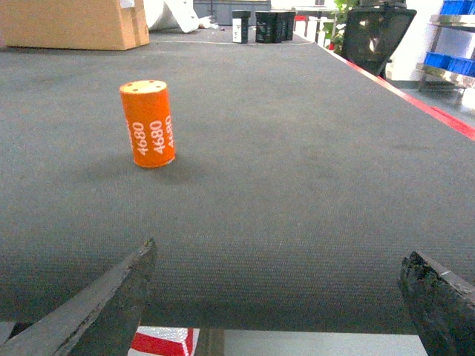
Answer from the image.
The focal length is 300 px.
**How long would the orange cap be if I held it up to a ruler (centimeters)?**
9.2 centimeters

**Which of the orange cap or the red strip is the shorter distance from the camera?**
the orange cap

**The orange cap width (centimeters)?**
4.5 centimeters

